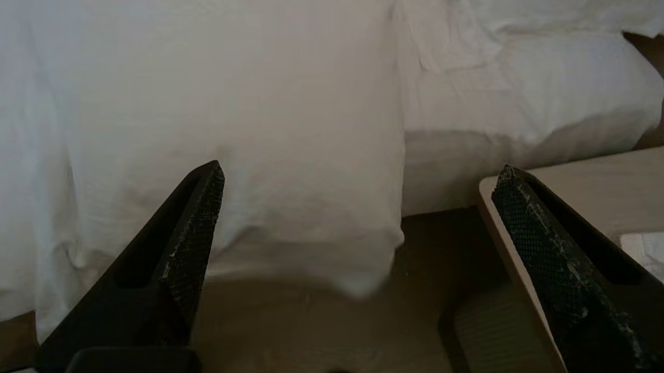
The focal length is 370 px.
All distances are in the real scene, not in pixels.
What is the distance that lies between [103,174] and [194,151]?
2.86 inches

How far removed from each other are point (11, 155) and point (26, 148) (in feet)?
0.049

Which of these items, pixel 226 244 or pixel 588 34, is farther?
pixel 588 34

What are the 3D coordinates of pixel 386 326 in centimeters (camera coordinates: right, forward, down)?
(12.2, 82.2, 31.9)

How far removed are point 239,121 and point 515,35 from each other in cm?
40.6

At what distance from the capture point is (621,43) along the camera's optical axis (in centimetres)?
53.4

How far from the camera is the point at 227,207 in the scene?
332 mm

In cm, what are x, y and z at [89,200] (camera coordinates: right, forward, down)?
(-19.7, 29.6, 1.2)

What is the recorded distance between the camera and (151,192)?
1.004ft

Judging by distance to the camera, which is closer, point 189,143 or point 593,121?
point 189,143

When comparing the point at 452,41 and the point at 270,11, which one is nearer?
the point at 270,11

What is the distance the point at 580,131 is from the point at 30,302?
0.671 meters

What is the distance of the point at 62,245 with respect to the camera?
30.4cm

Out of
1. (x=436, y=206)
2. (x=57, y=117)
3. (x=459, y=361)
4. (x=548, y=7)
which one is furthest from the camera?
(x=459, y=361)

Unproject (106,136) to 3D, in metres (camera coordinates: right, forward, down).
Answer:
(-0.177, 0.287, -0.039)

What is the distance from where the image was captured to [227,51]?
308mm

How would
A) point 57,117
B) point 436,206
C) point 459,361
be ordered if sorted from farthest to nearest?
1. point 459,361
2. point 436,206
3. point 57,117

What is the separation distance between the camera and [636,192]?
49.9cm

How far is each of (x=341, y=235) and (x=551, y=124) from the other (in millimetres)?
339

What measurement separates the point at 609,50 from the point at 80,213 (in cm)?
68.2

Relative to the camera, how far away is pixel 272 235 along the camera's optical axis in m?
0.348

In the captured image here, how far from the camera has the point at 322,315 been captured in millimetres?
814

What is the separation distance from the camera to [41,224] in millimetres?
295
